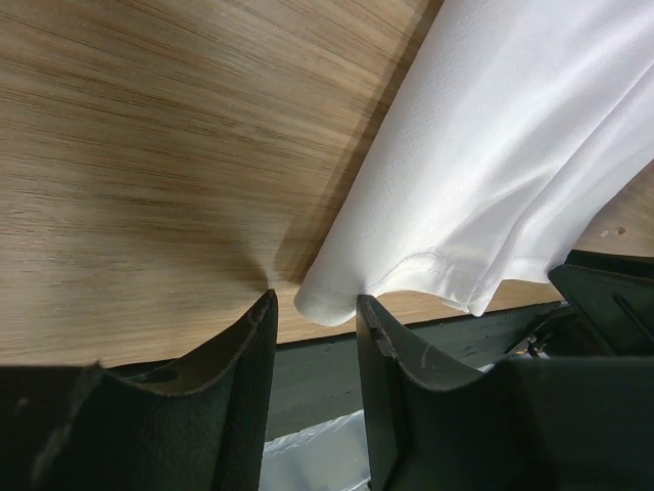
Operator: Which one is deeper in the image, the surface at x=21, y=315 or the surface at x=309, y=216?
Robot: surface at x=309, y=216
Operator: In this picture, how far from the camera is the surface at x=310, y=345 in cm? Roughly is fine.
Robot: 20
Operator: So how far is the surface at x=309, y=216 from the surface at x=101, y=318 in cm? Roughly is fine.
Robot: 7
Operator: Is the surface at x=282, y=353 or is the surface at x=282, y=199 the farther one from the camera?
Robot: surface at x=282, y=353
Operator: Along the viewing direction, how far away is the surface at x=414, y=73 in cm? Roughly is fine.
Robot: 11
